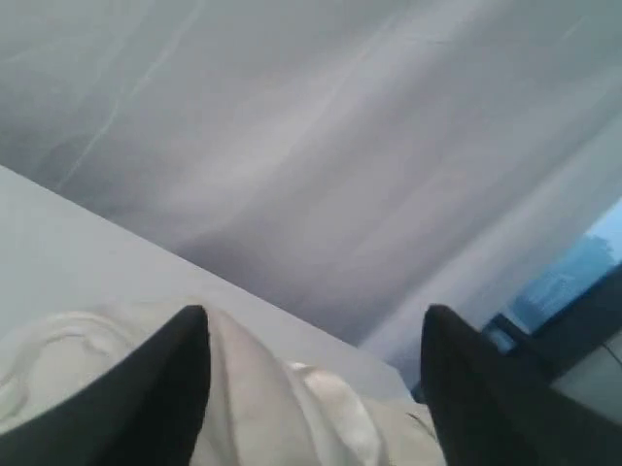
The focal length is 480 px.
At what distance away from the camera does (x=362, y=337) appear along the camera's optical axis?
91.1 centimetres

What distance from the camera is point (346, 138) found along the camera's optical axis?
66.3 centimetres

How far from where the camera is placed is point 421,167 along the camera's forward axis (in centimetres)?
72.8

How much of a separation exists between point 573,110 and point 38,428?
0.843m

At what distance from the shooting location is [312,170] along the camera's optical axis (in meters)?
0.675

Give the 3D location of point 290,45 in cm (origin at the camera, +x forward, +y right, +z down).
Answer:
(57.1, -2.3, -19.8)

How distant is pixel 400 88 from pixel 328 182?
163 mm

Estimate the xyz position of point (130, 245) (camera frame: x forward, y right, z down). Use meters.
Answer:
(0.559, -0.208, 0.039)

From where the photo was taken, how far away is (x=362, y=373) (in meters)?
0.762

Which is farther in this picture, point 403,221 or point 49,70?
point 403,221

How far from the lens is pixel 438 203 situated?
2.553ft

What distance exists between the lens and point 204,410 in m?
0.112

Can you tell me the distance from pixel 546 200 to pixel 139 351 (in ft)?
2.849

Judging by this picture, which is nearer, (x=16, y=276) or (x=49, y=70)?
(x=16, y=276)

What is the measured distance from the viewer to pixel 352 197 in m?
0.721

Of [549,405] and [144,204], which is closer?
[549,405]

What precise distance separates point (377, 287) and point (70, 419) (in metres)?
0.803

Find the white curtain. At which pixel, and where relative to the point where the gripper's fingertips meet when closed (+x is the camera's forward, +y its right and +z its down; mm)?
(321, 145), offset (538, 15, -124)
